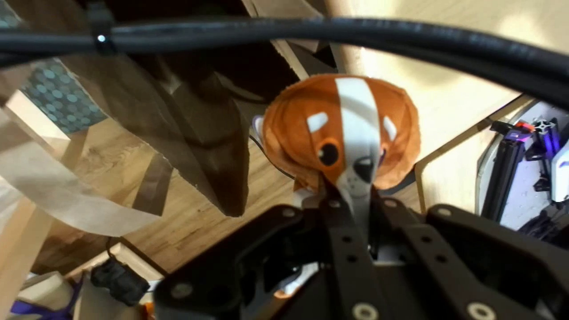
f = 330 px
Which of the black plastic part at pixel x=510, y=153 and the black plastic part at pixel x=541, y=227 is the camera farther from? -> black plastic part at pixel x=541, y=227
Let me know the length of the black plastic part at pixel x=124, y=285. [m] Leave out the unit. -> 0.214
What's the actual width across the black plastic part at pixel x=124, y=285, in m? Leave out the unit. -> 0.124
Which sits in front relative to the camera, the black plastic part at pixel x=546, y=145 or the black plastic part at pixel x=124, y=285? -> black plastic part at pixel x=546, y=145
